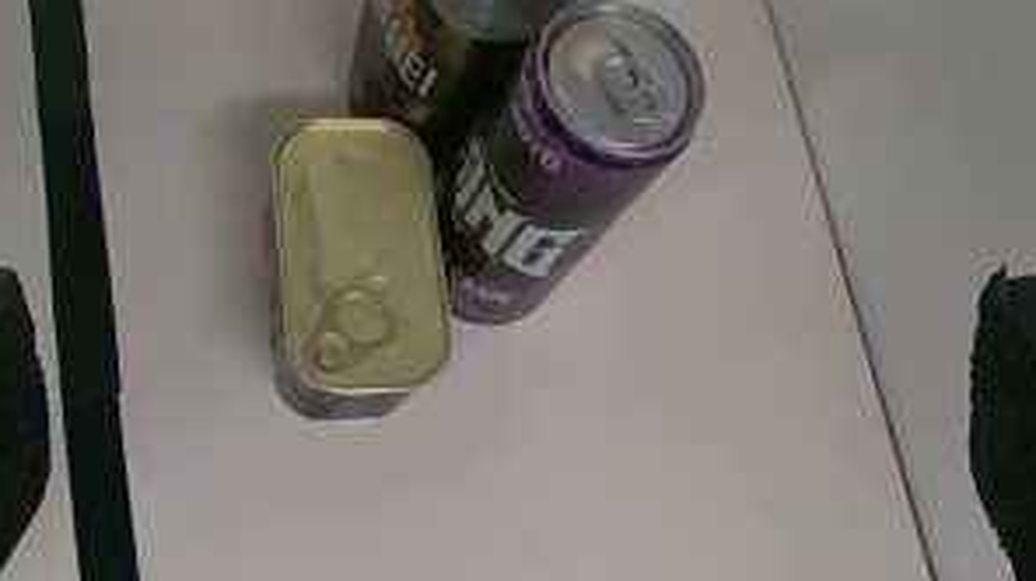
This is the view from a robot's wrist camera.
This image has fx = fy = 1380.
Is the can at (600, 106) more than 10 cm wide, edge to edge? no
